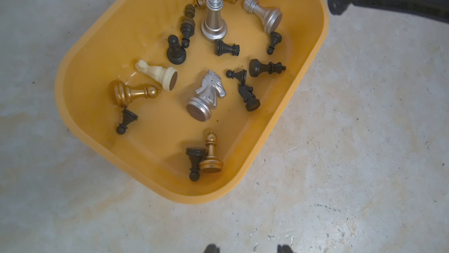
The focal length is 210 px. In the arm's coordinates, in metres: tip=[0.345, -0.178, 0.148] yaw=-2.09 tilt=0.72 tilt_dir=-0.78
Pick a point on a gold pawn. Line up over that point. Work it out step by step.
Gold pawn: at (211, 165)
Going straight down, the gripper lands at: (213, 208)
Offset right in the picture ≈ -0.005 m
Offset up in the picture ≈ 0.041 m
Picture right, in the arm's axes = (cos(yaw), sin(yaw)) = (cos(-2.09), sin(-2.09)) = (-0.496, -0.868)
Picture up, in the arm's axes = (-sin(yaw), cos(yaw)) = (0.868, -0.496)
Move = offset right × picture right + offset up × picture up = -0.005 × (-0.496, -0.868) + 0.041 × (0.868, -0.496) = (0.038, -0.016) m
New position = tip + move = (0.345, -0.178) + (0.038, -0.016) = (0.383, -0.194) m
Length of the move = √(0.038² + (-0.016)²) = 0.041 m
Lined up before moving (within 0.02 m)? 0.041 ≥ 0.02, so no
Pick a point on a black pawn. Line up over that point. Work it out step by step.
Black pawn: at (130, 116)
Going straight down, the gripper lands at: (213, 208)
Offset right in the picture ≈ -0.086 m
Offset up in the picture ≈ 0.087 m
Picture right, in the arm's axes = (cos(yaw), sin(yaw)) = (cos(-2.09), sin(-2.09)) = (-0.496, -0.868)
Picture up, in the arm's axes = (-sin(yaw), cos(yaw)) = (0.868, -0.496)
Move = offset right × picture right + offset up × picture up = -0.086 × (-0.496, -0.868) + 0.087 × (0.868, -0.496) = (0.118, 0.031) m
New position = tip + move = (0.345, -0.178) + (0.118, 0.031) = (0.463, -0.147) m
Length of the move = √(0.118² + 0.031²) = 0.122 m
Lined up before moving (within 0.02 m)? 0.122 ≥ 0.02, so no
